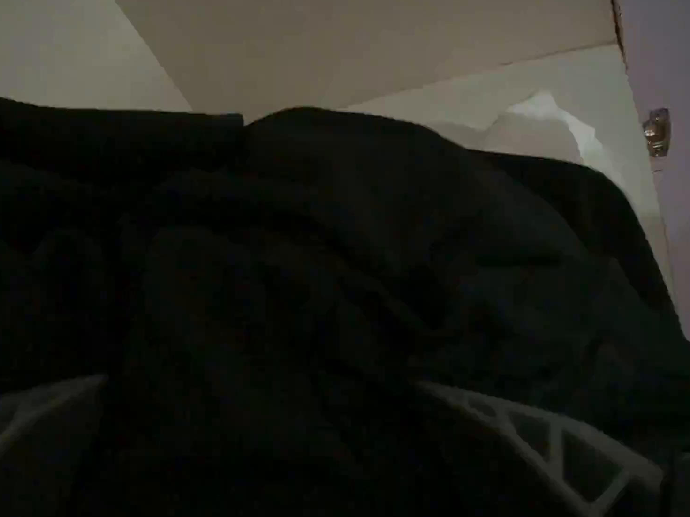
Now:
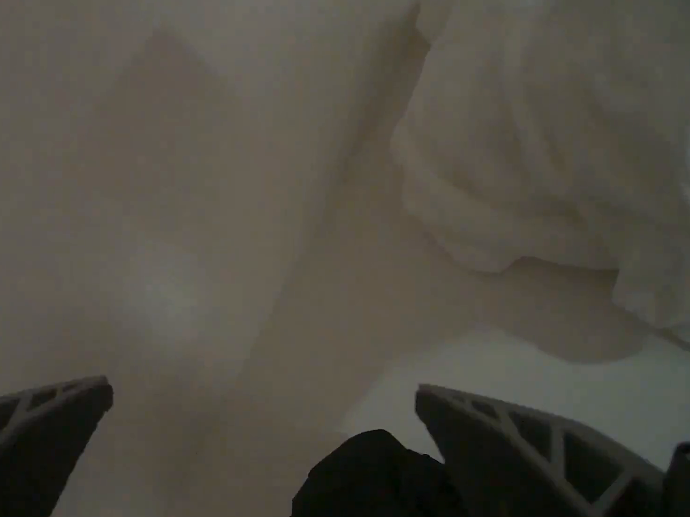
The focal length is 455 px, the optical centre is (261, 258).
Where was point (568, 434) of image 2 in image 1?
on the gripper
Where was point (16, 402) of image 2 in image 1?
on the gripper
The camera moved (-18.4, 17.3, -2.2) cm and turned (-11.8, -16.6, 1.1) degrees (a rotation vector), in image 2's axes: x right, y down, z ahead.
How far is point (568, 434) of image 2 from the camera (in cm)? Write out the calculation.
In image 1: it moves with the camera, so can't triangulate
Estimated depth ≈ 7.5 cm
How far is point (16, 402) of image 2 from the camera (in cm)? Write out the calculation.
In image 1: it moves with the camera, so can't triangulate
Estimated depth ≈ 8.7 cm
